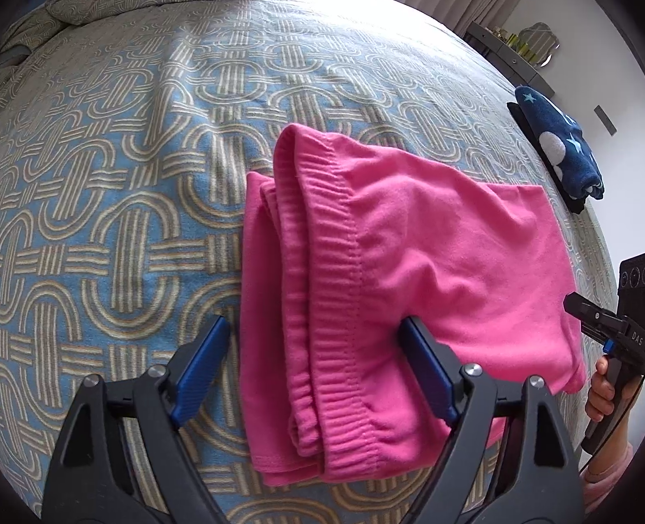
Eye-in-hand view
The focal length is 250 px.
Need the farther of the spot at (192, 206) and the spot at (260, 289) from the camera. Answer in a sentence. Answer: The spot at (192, 206) lies farther out.
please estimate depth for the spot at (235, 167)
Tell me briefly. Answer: About 14.2 cm from the camera.
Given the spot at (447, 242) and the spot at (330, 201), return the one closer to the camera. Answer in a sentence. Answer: The spot at (330, 201) is the nearer one.
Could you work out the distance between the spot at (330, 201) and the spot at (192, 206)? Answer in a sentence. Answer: My estimate is 8.4 cm.
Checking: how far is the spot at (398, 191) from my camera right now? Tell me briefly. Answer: Around 10.4 cm.
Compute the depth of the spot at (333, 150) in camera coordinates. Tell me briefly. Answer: About 9.8 cm.
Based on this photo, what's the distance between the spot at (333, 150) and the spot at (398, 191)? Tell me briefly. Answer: Straight line: 3.3 cm.
